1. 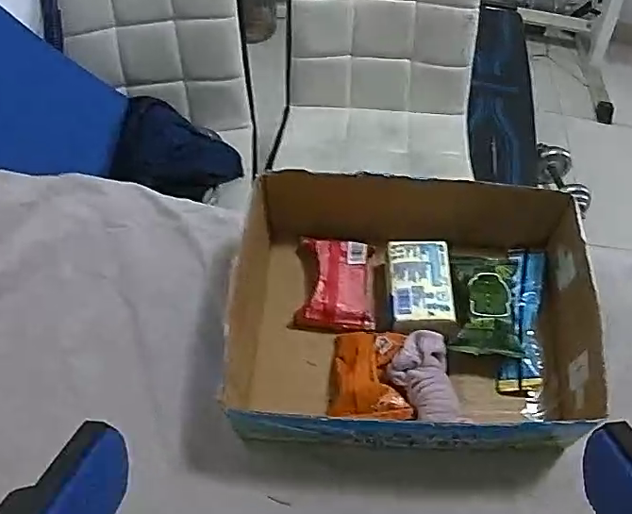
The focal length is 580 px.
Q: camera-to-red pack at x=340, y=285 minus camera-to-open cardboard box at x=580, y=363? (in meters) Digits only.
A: 0.088
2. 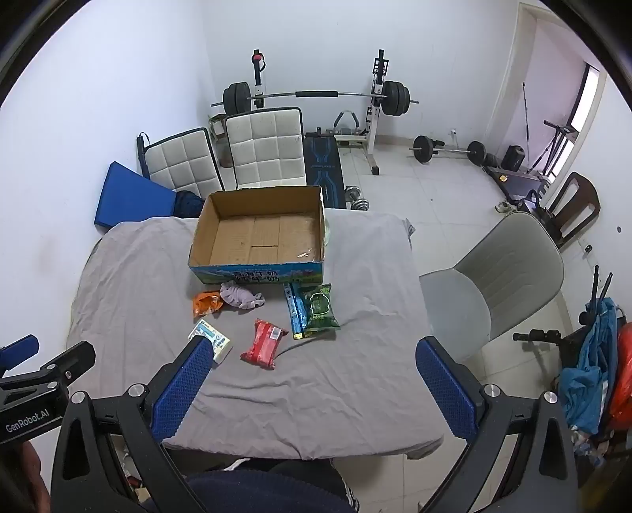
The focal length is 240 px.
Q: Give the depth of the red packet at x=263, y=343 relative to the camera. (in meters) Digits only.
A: 0.523
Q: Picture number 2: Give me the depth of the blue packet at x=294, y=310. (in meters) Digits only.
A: 0.588
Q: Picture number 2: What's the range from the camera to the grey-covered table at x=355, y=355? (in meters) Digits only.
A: 0.530
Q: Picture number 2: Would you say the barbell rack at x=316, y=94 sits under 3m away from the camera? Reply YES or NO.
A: YES
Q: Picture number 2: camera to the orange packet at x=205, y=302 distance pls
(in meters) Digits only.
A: 0.578
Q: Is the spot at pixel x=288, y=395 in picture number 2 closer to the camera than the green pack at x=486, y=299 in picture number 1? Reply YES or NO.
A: YES
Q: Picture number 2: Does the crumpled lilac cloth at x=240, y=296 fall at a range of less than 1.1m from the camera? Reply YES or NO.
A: YES
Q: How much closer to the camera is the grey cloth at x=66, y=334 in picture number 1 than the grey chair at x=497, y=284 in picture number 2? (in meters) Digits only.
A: 0.214
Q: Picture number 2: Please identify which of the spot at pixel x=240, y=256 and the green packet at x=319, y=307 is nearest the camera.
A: green packet at x=319, y=307
